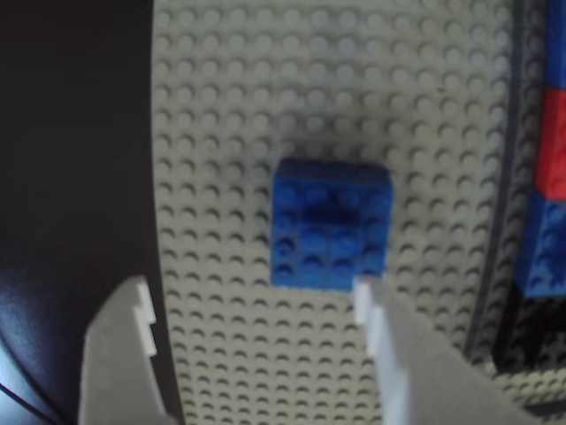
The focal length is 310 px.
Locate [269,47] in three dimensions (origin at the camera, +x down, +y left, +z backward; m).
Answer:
(-0.084, -0.005, -0.140)

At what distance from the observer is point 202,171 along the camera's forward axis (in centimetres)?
15.8

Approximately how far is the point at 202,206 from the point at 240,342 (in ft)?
0.285

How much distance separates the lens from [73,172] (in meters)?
0.162

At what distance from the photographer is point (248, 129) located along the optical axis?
0.151m

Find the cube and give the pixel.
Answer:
(329, 226)

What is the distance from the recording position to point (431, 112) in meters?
0.145

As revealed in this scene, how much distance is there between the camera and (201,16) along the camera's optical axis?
0.137 m

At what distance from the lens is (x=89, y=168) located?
161 millimetres

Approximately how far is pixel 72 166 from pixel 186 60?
0.264ft

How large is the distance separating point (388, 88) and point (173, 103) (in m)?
0.102

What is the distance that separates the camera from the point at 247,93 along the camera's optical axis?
146 millimetres

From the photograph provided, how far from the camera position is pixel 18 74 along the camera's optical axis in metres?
0.146

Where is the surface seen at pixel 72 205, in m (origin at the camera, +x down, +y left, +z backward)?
(-0.015, 0.102, -0.170)

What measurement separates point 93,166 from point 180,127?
2.04 inches
